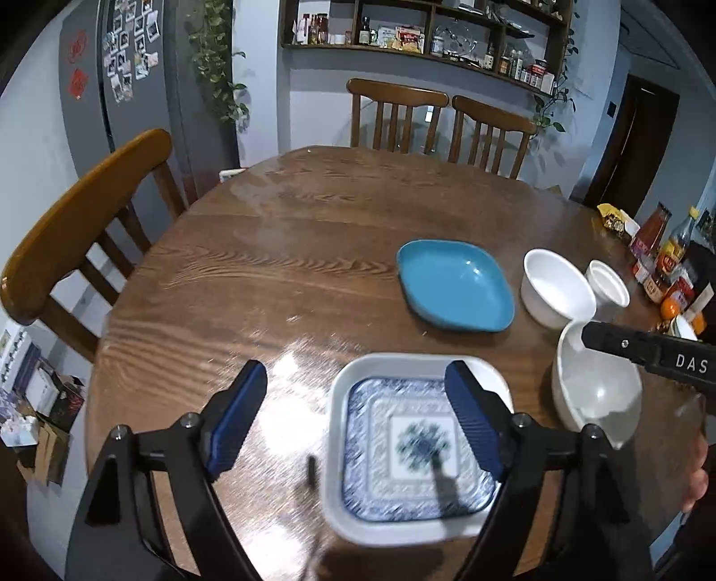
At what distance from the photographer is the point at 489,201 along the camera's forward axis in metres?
0.47

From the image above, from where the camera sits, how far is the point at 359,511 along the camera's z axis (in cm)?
14.9

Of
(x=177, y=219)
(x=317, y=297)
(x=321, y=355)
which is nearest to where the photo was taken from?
(x=321, y=355)

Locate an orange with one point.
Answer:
(670, 307)

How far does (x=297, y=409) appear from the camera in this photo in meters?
0.20

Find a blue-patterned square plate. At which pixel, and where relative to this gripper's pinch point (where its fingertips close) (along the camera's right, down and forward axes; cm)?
(403, 447), offset (3.4, 8.6, 5.6)

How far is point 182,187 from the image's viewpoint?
0.90 metres

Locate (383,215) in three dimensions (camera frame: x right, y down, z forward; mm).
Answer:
(35, -113, 392)

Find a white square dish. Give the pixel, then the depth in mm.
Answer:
(340,402), 203 mm

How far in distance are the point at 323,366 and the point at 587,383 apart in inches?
11.66

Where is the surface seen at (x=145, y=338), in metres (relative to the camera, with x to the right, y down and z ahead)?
(-0.225, 0.049, 0.221)

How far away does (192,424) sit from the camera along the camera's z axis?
0.07 meters

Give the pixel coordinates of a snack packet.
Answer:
(613, 217)

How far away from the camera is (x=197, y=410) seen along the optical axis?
18.6 cm

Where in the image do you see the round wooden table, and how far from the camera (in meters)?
(269,233), 0.346 meters

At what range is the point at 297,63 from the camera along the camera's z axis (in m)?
0.97

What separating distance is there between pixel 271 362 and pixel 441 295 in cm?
19.1

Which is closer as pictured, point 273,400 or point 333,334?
point 273,400

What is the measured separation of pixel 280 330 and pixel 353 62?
132.6cm

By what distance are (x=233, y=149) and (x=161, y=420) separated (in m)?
1.43

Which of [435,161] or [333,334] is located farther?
[435,161]

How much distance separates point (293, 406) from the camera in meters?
0.20
